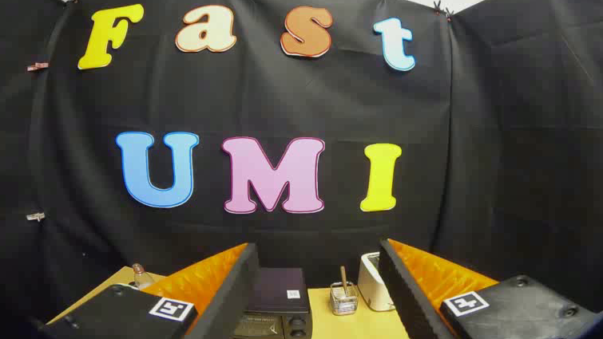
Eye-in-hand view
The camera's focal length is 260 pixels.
Check whether the distance from the camera to point x=418, y=195 is below 1400 mm. Answer yes or no.
Answer:
Yes.
What's the straight distance from point x=206, y=196 over to the white toaster at x=374, y=281? No need to be exact.
Answer:
Close to 656 mm.
Please report the distance between the lens and the white toaster at x=374, y=281. No need to be exact.
Answer:
Approximately 771 mm.
